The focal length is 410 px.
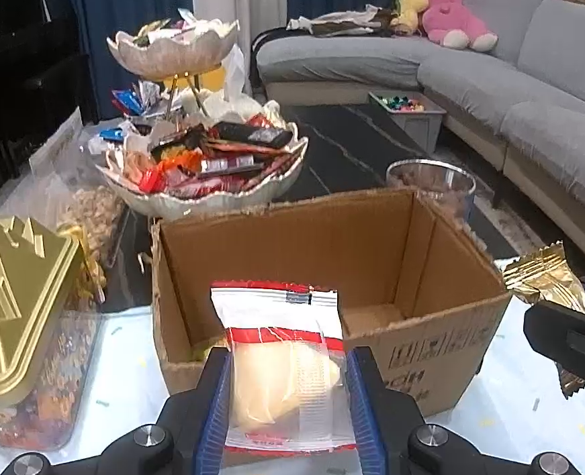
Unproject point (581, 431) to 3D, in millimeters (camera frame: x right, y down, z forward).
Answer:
(279, 182, 292)

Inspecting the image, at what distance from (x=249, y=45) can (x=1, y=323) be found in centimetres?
239.6

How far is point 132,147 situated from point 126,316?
0.274 metres

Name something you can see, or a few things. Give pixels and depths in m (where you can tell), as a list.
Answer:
- gold packet (543, 277): 0.128 m
- clear red-and-white packet (281, 367)
- open cardboard box (436, 362): 0.267 m

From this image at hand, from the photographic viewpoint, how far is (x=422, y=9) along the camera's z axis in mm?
2163

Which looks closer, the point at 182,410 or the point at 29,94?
the point at 182,410

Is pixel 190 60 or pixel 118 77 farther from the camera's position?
pixel 118 77

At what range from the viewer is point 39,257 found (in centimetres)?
33.4

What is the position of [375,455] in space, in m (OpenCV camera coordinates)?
(0.017, 0.045, 0.076)

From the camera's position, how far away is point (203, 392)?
3.68 inches

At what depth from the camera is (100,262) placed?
513mm

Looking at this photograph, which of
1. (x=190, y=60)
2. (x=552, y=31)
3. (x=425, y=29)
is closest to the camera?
(x=190, y=60)

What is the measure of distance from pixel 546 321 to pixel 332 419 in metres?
0.074

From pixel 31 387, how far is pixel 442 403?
338mm

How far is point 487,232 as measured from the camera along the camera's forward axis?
0.576 m

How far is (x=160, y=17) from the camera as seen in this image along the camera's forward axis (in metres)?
2.131

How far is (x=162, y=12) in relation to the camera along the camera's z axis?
2.120 meters

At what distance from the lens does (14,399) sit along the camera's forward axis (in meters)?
0.246
